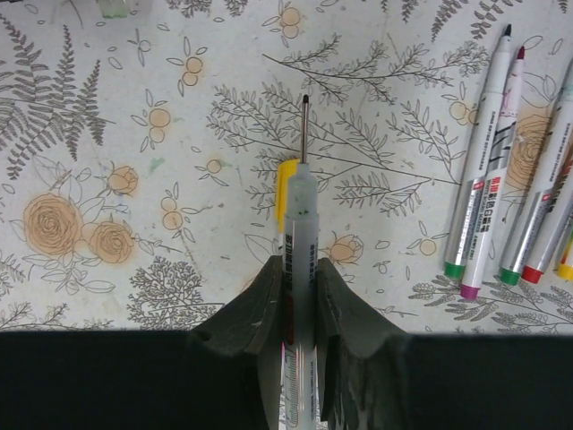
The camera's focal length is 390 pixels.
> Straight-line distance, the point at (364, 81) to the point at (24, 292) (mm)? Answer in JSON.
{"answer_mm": 251}
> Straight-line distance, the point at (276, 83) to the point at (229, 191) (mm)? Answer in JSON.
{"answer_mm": 67}
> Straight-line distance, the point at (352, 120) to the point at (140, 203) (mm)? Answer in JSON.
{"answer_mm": 136}
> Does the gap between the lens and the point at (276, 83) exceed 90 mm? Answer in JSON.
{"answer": true}
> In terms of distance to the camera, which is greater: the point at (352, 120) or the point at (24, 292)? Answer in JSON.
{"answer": "point at (24, 292)"}
